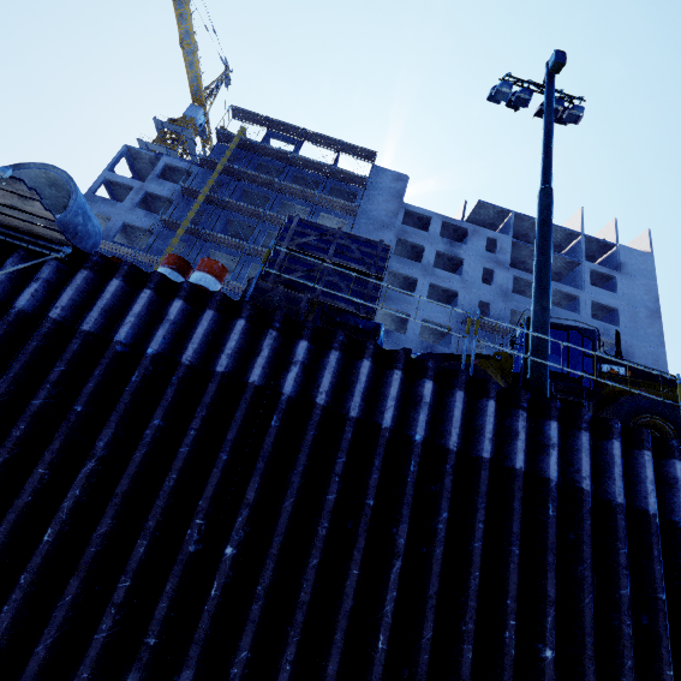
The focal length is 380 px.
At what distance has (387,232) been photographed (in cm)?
3781

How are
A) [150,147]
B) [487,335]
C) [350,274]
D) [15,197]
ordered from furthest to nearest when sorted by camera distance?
[150,147] → [487,335] → [350,274] → [15,197]

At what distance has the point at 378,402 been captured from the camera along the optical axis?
5.74m

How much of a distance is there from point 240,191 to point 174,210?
6512 millimetres

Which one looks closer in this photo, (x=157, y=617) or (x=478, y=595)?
(x=157, y=617)

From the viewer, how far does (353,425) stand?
215 inches

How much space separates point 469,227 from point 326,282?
3663 centimetres

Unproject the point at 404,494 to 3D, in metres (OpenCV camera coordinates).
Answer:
(0.84, 2.04, 5.21)

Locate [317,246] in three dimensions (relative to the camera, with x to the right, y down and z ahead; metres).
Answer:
(-0.47, -1.91, 7.75)

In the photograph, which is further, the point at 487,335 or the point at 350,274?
the point at 487,335

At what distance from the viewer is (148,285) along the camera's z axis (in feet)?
19.0

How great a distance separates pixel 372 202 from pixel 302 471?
124 feet

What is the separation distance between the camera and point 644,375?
10416mm

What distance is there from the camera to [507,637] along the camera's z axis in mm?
4740

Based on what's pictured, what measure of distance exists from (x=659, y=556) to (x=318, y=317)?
239 inches

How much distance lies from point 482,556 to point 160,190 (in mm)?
39647

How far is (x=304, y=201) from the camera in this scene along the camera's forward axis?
3774 cm

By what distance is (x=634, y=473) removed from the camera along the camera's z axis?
595 centimetres

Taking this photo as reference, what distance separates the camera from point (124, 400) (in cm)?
508

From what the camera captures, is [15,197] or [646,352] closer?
[15,197]

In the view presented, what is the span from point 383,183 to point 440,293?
1336 centimetres

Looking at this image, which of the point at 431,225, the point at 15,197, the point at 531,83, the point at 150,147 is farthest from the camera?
the point at 150,147

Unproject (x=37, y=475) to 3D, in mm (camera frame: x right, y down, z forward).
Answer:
(-3646, 1613, 4584)
